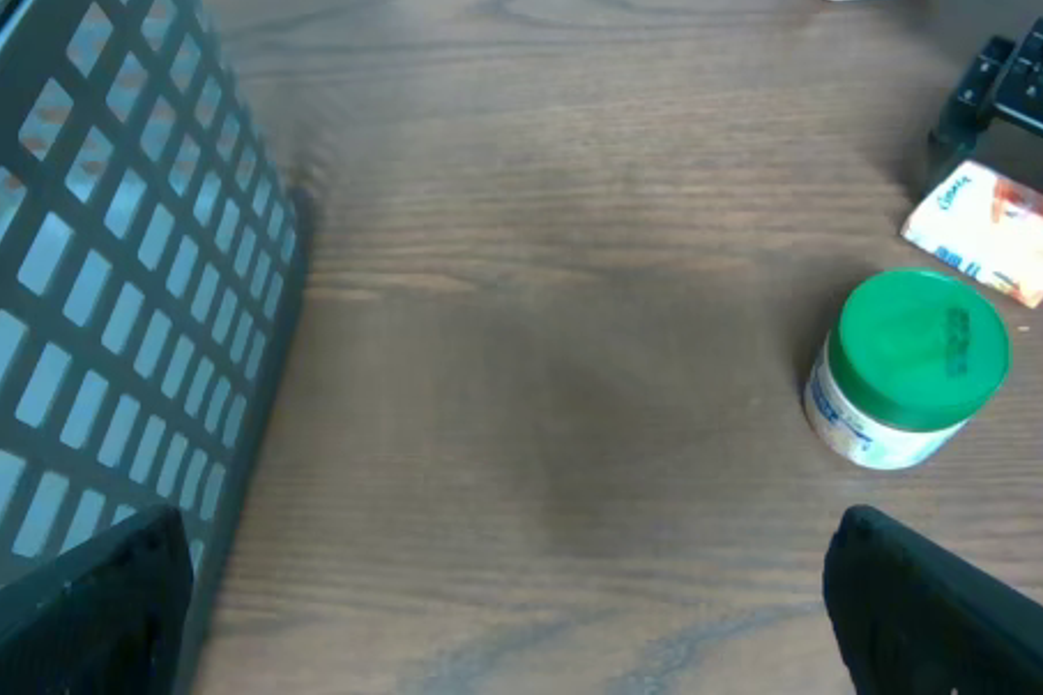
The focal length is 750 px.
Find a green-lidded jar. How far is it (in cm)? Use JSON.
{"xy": [908, 373], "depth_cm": 29.6}
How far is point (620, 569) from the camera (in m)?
0.36
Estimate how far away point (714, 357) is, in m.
0.41
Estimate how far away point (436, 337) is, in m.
0.44
